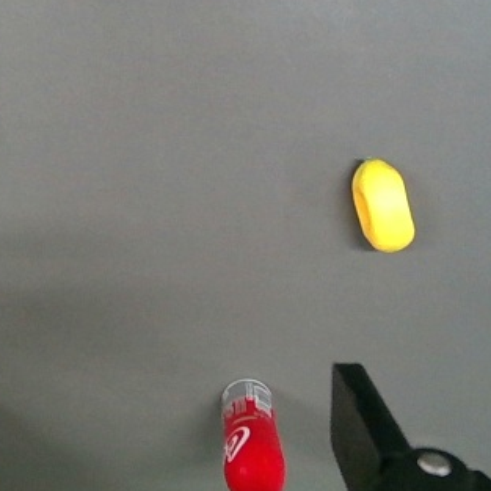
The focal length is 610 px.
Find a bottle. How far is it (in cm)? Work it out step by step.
Pixel: (251, 454)
Edge pixels: (224, 463), (282, 460)
Span in the image = √((282 - 224)² + (463 - 460)²) = 58 px
Real span ≈ 4.8 cm
Distance from the camera = focal length × real span / span in the image = 610 × 4.8 / 58 = 50.5 cm
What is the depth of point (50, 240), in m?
0.590
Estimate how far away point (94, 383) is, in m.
0.614
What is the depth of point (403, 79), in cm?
56.3
